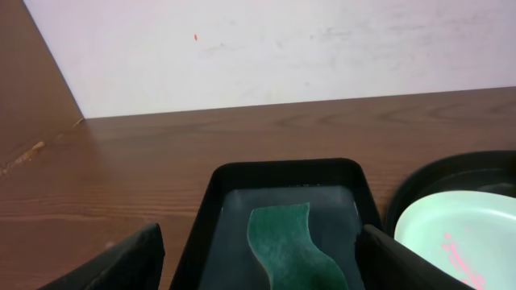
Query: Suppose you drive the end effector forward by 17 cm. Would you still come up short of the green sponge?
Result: No
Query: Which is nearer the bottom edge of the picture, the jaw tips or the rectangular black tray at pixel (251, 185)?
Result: The jaw tips
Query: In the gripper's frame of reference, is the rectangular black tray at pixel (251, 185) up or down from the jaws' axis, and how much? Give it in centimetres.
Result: down 14
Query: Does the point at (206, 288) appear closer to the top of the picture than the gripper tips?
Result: No
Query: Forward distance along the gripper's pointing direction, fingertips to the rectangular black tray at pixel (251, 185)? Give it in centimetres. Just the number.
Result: 24
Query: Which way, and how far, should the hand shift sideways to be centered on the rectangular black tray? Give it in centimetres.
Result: left 1
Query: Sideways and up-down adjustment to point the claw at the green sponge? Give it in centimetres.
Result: right 4, down 12
